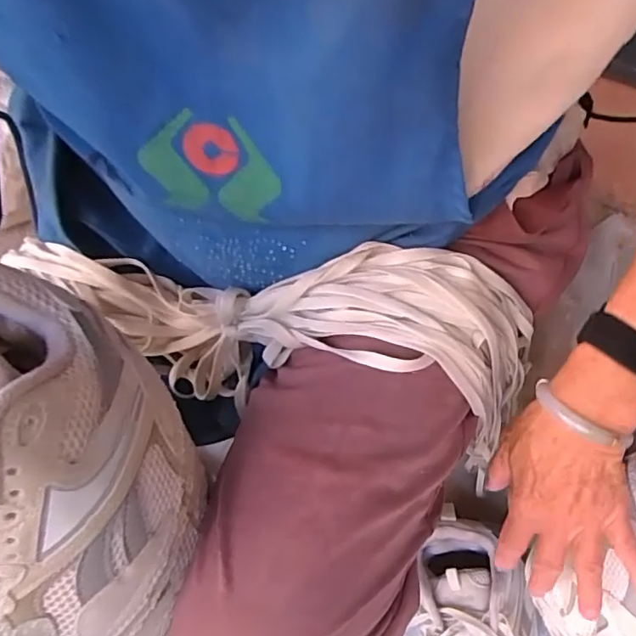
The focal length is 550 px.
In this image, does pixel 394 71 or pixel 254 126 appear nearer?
pixel 394 71

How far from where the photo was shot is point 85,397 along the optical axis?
0.24 m

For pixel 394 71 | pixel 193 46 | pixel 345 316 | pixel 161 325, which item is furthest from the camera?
pixel 161 325

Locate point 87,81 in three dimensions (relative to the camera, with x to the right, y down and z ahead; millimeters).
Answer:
(-91, -97, 276)

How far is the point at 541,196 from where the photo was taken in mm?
361

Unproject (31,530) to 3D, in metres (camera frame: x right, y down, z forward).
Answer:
(-0.104, 0.083, 0.229)

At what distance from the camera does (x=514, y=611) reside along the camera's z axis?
1.612 ft

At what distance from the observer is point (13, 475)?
0.22 meters

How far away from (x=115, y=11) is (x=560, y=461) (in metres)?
0.31

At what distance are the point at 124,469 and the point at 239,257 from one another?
0.16 meters

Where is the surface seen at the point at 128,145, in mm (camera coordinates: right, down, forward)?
(-83, -77, 299)

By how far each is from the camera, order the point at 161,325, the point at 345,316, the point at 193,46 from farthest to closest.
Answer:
the point at 161,325 > the point at 345,316 > the point at 193,46

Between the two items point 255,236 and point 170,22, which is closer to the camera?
point 170,22

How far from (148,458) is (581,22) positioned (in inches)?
10.18

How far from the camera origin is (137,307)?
42.1cm

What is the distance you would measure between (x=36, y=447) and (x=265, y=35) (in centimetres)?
17.9

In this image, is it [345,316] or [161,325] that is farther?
[161,325]

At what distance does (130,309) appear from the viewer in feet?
1.38

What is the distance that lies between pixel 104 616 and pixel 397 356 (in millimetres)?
190

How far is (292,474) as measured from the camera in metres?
0.29

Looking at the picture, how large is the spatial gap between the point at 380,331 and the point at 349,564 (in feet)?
0.42

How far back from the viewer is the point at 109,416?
25.2 cm

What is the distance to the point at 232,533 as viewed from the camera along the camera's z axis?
28.0 cm
